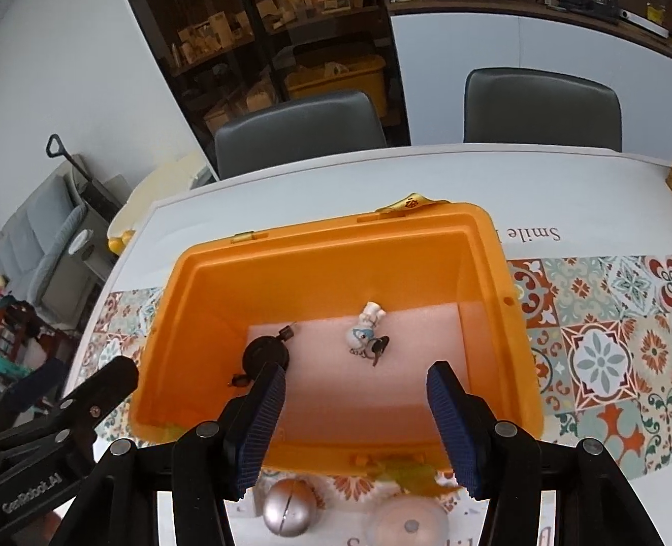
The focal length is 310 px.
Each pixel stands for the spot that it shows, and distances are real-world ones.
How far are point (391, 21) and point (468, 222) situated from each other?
0.824m

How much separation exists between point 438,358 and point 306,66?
1327mm

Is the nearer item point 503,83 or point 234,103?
point 503,83

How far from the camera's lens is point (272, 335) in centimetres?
37.1

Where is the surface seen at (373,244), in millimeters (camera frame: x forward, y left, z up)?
(262, -31, 24)

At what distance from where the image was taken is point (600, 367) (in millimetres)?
243

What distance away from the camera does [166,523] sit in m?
0.253

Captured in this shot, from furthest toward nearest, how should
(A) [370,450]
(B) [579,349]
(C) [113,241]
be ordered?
(C) [113,241]
(B) [579,349]
(A) [370,450]

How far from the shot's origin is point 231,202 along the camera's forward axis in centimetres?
61.2

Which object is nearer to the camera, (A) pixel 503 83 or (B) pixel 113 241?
(A) pixel 503 83

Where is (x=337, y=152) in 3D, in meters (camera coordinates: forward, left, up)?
(0.616, -0.001, 0.249)

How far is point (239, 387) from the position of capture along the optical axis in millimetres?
331

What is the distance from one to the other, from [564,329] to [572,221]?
19.1cm

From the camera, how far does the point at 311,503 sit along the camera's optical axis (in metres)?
0.235

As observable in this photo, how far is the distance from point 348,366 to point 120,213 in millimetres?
1690

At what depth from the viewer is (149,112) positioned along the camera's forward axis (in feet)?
4.387

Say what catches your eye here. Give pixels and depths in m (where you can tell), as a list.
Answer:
- peach round lid (410, 523): 0.193 m
- small white-and-blue figure keychain (366, 333): 0.311 m
- patterned tile runner (631, 346)
- cord (266, 353)
- silver egg (290, 506): 0.230 m
- open orange bin (331, 249): 0.271 m

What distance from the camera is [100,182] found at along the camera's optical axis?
155.0cm
